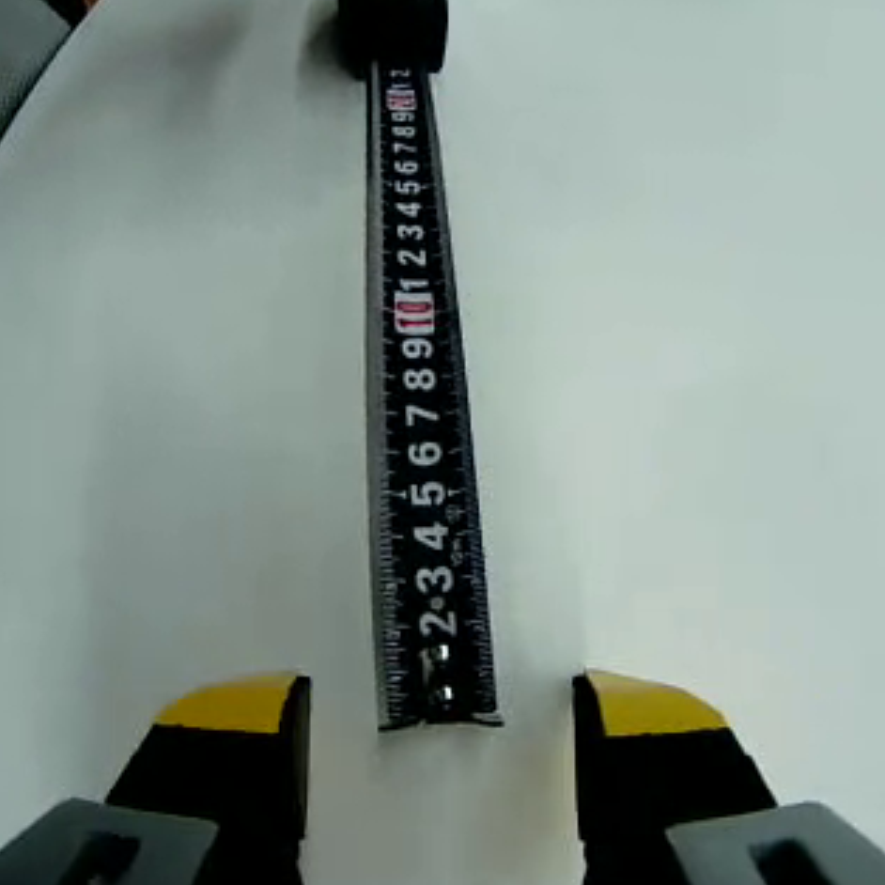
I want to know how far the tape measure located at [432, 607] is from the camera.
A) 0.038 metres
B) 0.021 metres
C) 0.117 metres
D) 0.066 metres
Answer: C
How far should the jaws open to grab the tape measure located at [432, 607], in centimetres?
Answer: 2.3 centimetres
